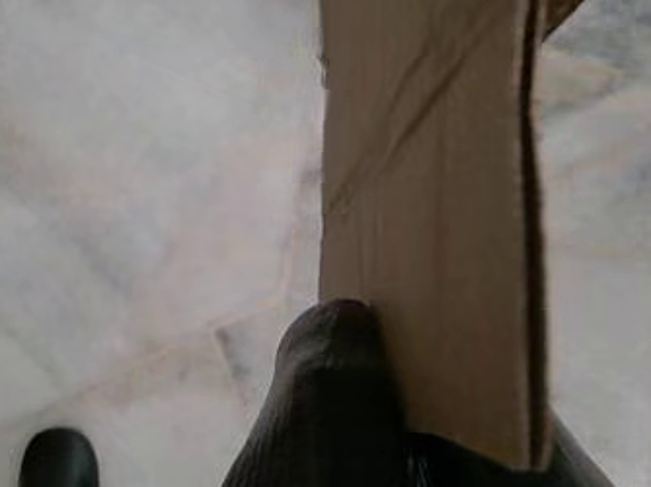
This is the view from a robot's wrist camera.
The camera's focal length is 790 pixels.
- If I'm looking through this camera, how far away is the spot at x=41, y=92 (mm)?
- 744 mm
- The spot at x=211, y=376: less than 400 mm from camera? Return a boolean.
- false
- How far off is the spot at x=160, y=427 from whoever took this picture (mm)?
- 676 mm
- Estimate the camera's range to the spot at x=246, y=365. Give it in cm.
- 68 cm
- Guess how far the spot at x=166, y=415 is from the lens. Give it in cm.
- 68 cm
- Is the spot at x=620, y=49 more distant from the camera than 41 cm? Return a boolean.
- true
